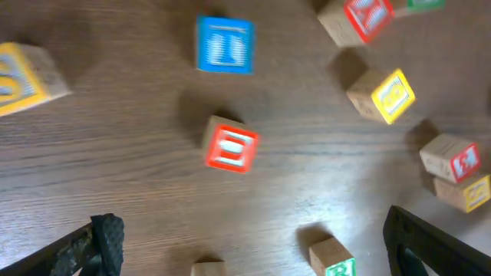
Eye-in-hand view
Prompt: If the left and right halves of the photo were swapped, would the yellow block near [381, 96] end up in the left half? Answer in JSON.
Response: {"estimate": "yes"}

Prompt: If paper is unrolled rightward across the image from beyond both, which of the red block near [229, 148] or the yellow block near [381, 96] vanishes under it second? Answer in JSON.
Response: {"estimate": "the yellow block"}

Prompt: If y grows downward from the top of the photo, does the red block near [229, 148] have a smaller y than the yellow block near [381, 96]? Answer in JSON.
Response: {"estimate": "no"}

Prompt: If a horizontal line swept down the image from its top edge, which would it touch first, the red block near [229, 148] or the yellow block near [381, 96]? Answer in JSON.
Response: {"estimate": "the yellow block"}

